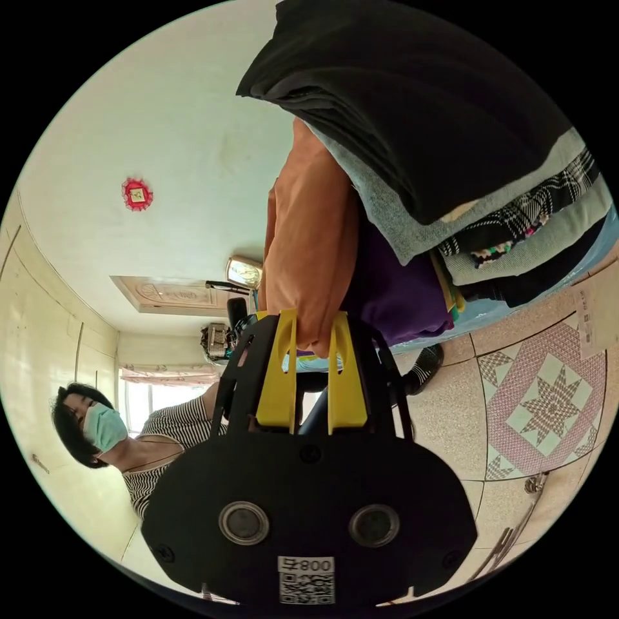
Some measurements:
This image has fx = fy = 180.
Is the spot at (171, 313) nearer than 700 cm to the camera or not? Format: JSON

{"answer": true}

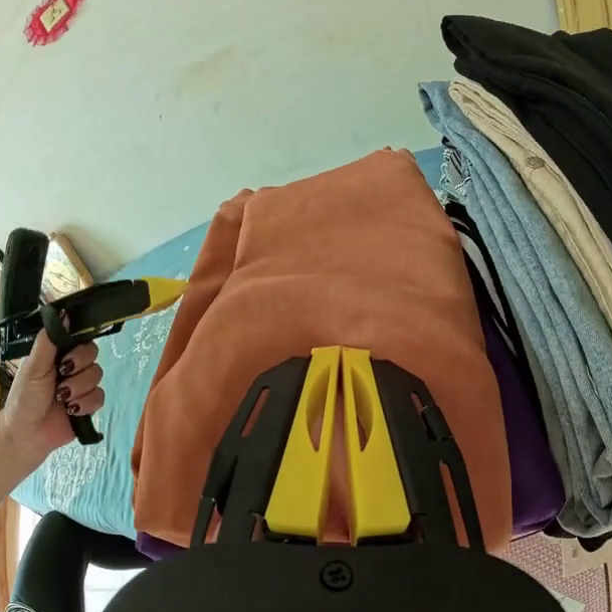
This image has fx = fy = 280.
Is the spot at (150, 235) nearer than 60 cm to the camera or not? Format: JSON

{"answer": false}

